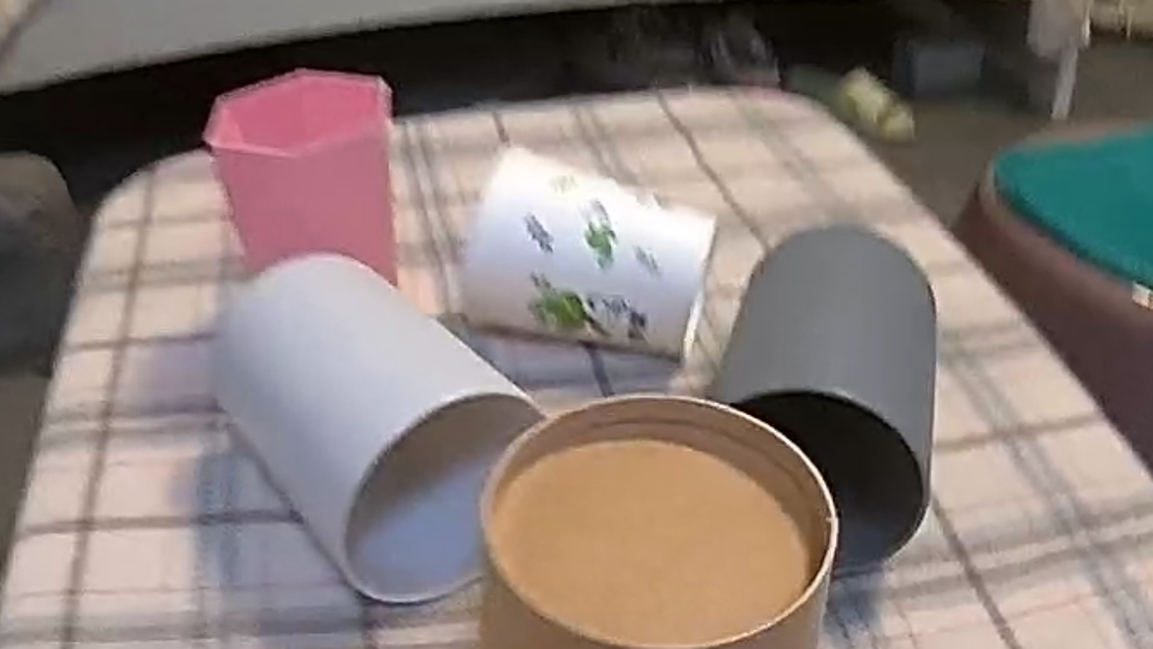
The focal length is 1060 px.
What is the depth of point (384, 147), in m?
0.361
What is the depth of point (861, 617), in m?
0.295
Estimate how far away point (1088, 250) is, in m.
0.514
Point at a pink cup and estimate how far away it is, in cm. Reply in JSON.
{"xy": [303, 152], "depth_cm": 34.4}
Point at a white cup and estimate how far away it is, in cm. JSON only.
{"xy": [379, 424], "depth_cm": 27.3}
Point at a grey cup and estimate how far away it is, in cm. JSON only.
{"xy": [828, 353], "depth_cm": 28.2}
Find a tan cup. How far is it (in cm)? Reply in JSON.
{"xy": [656, 532], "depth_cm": 21.8}
